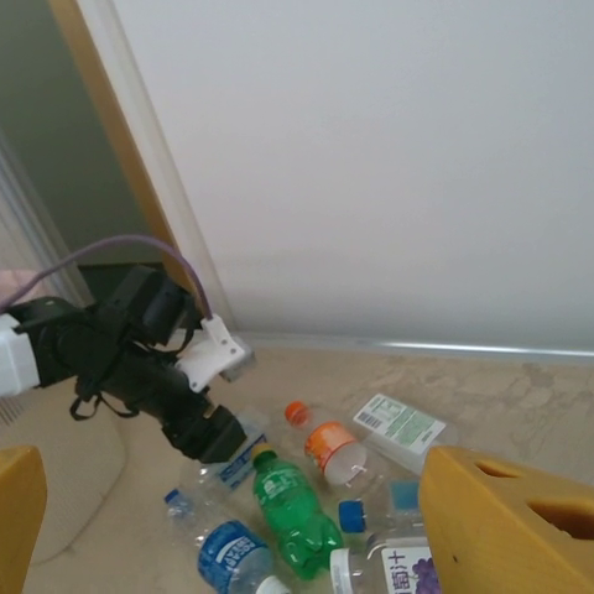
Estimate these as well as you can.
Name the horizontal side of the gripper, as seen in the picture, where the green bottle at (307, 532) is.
Right.
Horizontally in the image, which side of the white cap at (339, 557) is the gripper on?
Left.
